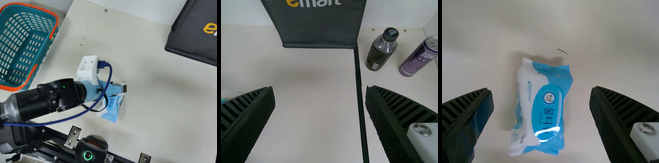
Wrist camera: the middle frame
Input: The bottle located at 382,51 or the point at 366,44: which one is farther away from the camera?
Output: the point at 366,44
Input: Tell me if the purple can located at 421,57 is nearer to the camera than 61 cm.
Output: yes
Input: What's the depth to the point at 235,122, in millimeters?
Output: 70 mm
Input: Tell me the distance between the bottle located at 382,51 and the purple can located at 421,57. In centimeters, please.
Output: 11.7 cm
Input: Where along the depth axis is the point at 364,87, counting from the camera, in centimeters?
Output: 47.3 cm
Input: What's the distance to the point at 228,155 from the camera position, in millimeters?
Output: 63 mm
